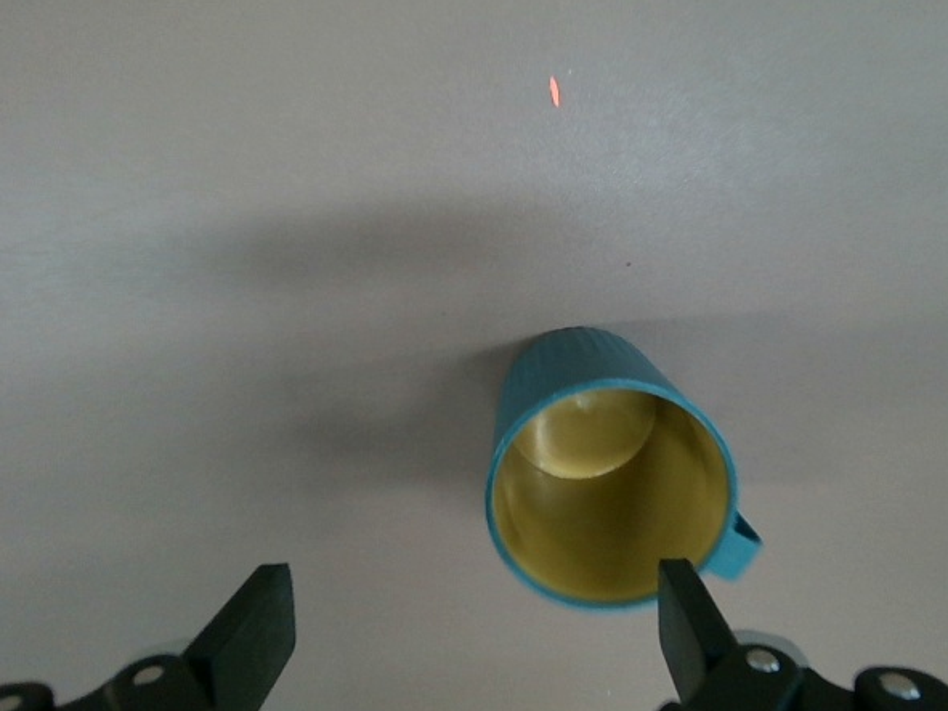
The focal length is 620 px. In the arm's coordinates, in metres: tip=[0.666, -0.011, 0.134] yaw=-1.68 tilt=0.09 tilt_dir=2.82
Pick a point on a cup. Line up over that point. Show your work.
Cup: pixel (611, 472)
Going straight down, the gripper lands at: (485, 498)
Gap right in the picture ≈ 0.056 m
Gap up in the picture ≈ -0.031 m, after correcting for the viewing angle (in raw pixels, the point is above the landing spot)
Picture right, in the arm's axes = (cos(yaw), sin(yaw)) = (cos(-1.68), sin(-1.68)) = (-0.109, -0.994)
Picture up, in the arm's axes = (-sin(yaw), cos(yaw)) = (0.994, -0.109)
Move = gap right × picture right + gap up × picture up = 0.056 × (-0.109, -0.994) + (-0.031) × (0.994, -0.109) = (-0.037, -0.052) m
New position = tip + move = (0.666, -0.011) + (-0.037, -0.052) = (0.629, -0.063) m
Length of the move = √((-0.037)² + (-0.052)²) = 0.064 m
Lined up already (within 0.02 m)? 0.064 ≥ 0.02, so no
